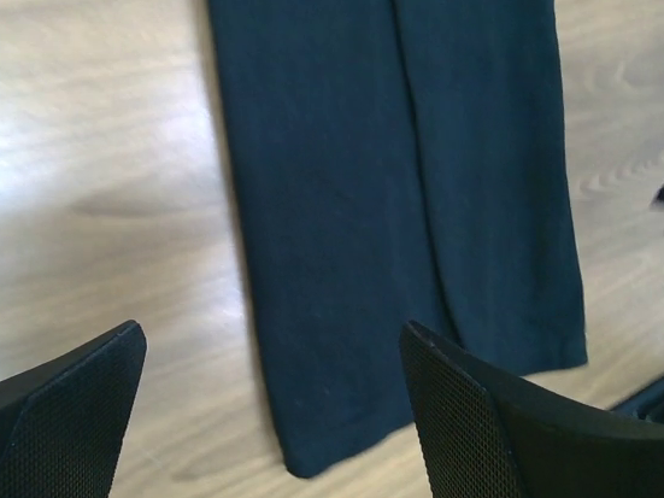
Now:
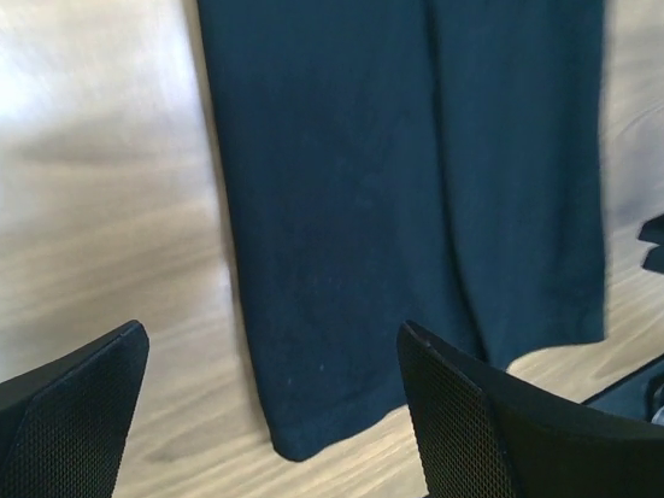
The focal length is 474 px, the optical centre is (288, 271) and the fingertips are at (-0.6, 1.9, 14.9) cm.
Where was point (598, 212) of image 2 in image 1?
[570, 247]
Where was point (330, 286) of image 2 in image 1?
[333, 318]
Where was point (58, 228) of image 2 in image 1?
[101, 269]
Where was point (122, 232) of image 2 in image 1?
[154, 272]
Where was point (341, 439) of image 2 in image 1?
[348, 458]
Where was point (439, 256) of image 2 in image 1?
[428, 289]
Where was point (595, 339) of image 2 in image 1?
[579, 364]
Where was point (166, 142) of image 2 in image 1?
[193, 197]
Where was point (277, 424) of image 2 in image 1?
[289, 443]
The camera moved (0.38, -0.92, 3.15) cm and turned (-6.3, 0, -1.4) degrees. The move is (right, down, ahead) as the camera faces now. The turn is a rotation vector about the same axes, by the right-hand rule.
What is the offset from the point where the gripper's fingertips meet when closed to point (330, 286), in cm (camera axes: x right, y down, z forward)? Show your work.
In image 1: (333, 318)
Lens distortion: small
Without the rotation = (333, 318) rotated by (6.3, 0, 1.4) degrees = (332, 267)
Disparity in y = 267 - 286 = -19 px
Pixels from centre = 267 - 271 = -4 px
Depth = (focal length * move down - pixels from centre * move ahead) / disparity = (474 * (-0.92) - (-4) * 3.15) / (-19) = (-436.08 - (-12.6)) / (-19) = -423.48 / (-19) = 22.3 cm
Right of the camera = (x - centre x) * depth / focal length = (330 - 288) * 22.3 / 474 = 2.0 cm
Down from the camera = (y - centre y) * depth / focal length = (286 - 271) * 22.3 / 474 = 0.7 cm
Offset = (right, down, depth) - fingertips = (2.0, 0.7, 22.3) - (-0.6, 1.9, 14.9) = (2.6, -1.2, 7.4) cm
Would closing now pinch that exact spot? no
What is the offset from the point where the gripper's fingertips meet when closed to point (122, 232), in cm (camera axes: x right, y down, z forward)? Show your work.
In image 1: (154, 272)
Lens distortion: small
Without the rotation = (154, 272) rotated by (6.3, 0, 1.4) degrees = (154, 216)
Disparity in x = 154 - 122 = 32 px
Pixels from centre = 154 - 288 = -134 px
Depth = (focal length * move right - pixels from centre * move ahead) / disparity = (474 * 0.38 - (-134) * 3.15) / 32 = (180.12 - (-422.1)) / 32 = 602.22 / 32 = 18.8 cm
Right of the camera = (x - centre x) * depth / focal length = (122 - 288) * 18.8 / 474 = -6.6 cm
Down from the camera = (y - centre y) * depth / focal length = (232 - 271) * 18.8 / 474 = -1.5 cm
Offset = (right, down, depth) - fingertips = (-6.6, -1.5, 18.8) - (-0.6, 1.9, 14.9) = (-6.0, -3.4, 3.9) cm
Would closing now pinch that exact spot? no
